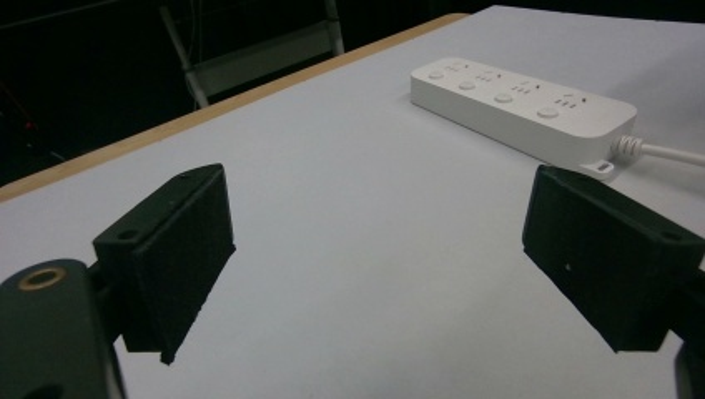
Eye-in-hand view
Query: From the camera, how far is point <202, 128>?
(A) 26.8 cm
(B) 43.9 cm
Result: B
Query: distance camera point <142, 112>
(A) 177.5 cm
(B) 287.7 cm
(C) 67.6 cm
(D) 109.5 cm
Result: A
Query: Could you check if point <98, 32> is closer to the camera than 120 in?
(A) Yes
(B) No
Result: A
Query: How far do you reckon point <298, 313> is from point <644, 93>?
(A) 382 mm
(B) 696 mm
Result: A
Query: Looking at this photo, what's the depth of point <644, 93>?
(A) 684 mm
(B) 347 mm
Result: B
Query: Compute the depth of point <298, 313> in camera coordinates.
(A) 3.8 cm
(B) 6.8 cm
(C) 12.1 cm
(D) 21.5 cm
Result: D
